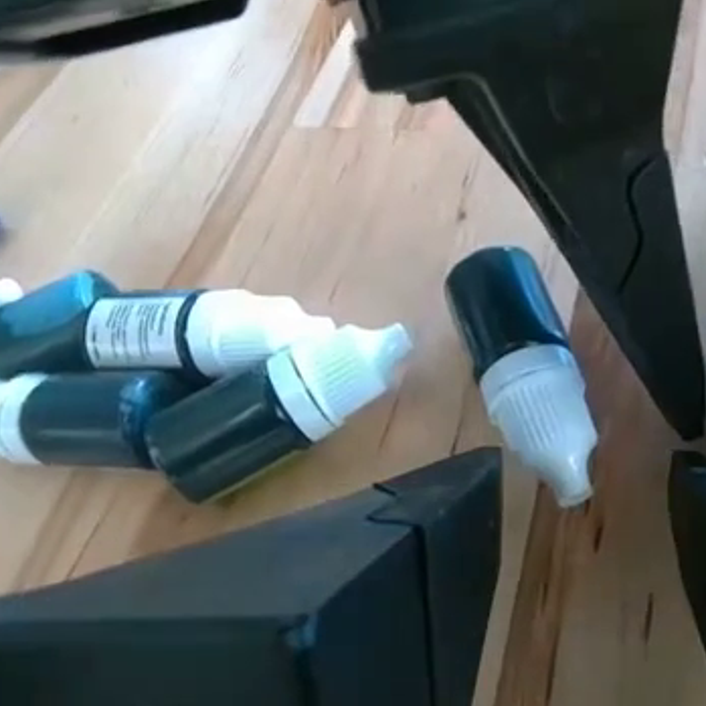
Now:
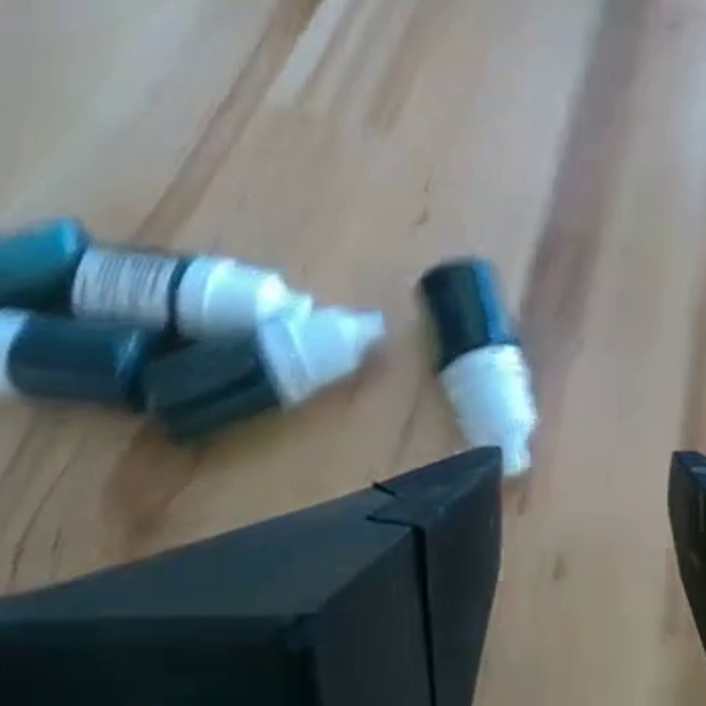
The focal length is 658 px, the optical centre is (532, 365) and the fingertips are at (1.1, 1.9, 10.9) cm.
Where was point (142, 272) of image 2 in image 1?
[149, 314]
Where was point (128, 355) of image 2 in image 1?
[132, 405]
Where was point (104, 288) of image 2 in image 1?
[114, 337]
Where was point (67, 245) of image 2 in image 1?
[83, 299]
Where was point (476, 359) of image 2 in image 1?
[512, 364]
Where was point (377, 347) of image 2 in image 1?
[408, 366]
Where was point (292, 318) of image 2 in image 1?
[306, 343]
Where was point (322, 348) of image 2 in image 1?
[338, 375]
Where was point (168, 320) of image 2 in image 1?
[182, 363]
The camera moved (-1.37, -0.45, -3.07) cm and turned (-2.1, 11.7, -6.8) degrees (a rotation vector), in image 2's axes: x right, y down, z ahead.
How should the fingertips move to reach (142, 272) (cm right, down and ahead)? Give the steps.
In image 1: (149, 314)
Lens distortion: small
With the camera's turn undone = (149, 314) rotated by (2.1, -11.7, 6.8) degrees = (-48, 218)
Parallax in x = -48 - 142 = -190 px
Pixels from centre = -48 - 532 = -580 px
Depth = (focal length · move right - pixels from centre · move ahead) / parallax = (658 · (-1.37) - (-580) · (-3.07)) / (-190) = (-901.46 - 1780.6) / (-190) = -2682.06 / (-190) = 14.1 cm
Right of the camera = (x - centre x) · depth / focal length = (142 - 532) · 14.1 / 658 = -8.4 cm
Down from the camera = (y - centre y) · depth / focal length = (272 - 365) · 14.1 / 658 = -2.0 cm
From the fingertips = (right, down, depth) - fingertips = (-8.4, -2.0, 14.1) - (1.1, 1.9, 10.9) = (-9.5, -3.9, 3.2) cm
Would the fingertips close on that exact spot? no
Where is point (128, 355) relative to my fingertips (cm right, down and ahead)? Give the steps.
In image 1: (132, 405)
Lens distortion: small
With the camera's turn undone = (132, 405) rotated by (2.1, -11.7, 6.8) degrees = (-82, 321)
Parallax in x = -82 - 128 = -210 px
Pixels from centre = -82 - 532 = -614 px
Depth = (focal length · move right - pixels from centre · move ahead) / parallax = (658 · (-1.37) - (-614) · (-3.07)) / (-210) = (-901.46 - 1884.98) / (-210) = -2786.44 / (-210) = 13.3 cm
Right of the camera = (x - centre x) · depth / focal length = (128 - 532) · 13.3 / 658 = -8.2 cm
Down from the camera = (y - centre y) · depth / focal length = (355 - 365) · 13.3 / 658 = -0.2 cm
From the fingertips = (right, down, depth) - fingertips = (-8.2, -0.2, 13.3) - (1.1, 1.9, 10.9) = (-9.3, -2.1, 2.4) cm
Would the fingertips close on that exact spot? no
